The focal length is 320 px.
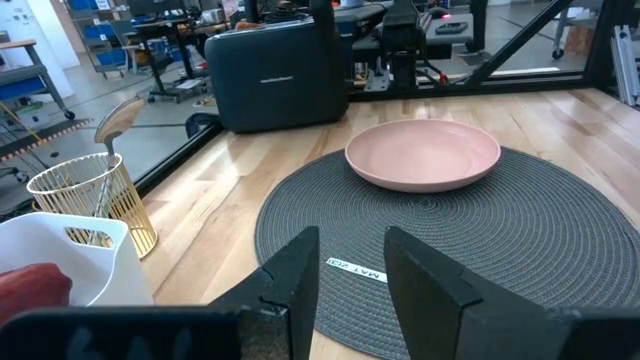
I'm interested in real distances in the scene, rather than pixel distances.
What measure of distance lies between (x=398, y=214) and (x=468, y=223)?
0.231ft

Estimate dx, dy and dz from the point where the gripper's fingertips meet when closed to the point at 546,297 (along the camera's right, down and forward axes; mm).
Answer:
(158, 67, 132)

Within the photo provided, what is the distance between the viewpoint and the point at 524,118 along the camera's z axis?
53.4 cm

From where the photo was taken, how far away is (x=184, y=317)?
35 millimetres

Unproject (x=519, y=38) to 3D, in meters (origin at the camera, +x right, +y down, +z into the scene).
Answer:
(0.376, -0.277, 0.614)

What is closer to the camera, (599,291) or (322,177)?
(599,291)

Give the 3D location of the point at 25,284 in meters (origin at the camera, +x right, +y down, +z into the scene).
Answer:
(-0.228, 0.078, 0.246)

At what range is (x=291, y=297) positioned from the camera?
0.06 meters

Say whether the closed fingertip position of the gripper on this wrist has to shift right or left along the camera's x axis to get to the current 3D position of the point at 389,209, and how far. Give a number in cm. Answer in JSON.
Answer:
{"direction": "right", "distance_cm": 6.4}

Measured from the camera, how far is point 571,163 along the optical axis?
39.7 centimetres

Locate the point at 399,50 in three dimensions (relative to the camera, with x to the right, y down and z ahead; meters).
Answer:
(0.155, -0.269, 0.653)

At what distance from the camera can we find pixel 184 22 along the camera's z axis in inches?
157.41

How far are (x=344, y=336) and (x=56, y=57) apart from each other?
5.73 m

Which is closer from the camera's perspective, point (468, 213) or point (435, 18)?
point (468, 213)

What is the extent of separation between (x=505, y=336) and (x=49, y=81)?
514.7 centimetres

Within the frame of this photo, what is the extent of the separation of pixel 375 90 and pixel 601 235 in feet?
1.64

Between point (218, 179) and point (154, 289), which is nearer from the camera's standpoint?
point (154, 289)

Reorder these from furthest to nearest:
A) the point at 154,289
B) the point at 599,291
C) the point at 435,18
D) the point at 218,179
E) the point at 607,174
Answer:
the point at 435,18
the point at 218,179
the point at 607,174
the point at 154,289
the point at 599,291

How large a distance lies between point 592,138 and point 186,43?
4642 millimetres

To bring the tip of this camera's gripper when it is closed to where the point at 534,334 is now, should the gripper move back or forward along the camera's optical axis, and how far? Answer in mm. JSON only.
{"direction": "back", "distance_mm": 69}

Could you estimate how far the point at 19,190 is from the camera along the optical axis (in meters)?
2.40

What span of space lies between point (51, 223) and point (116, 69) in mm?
5339

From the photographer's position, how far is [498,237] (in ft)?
0.99

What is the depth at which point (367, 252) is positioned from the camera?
0.31 m

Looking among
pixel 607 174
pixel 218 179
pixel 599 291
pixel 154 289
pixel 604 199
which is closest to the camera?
pixel 599 291

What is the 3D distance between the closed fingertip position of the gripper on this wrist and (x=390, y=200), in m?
0.28

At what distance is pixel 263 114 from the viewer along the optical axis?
58.6 cm
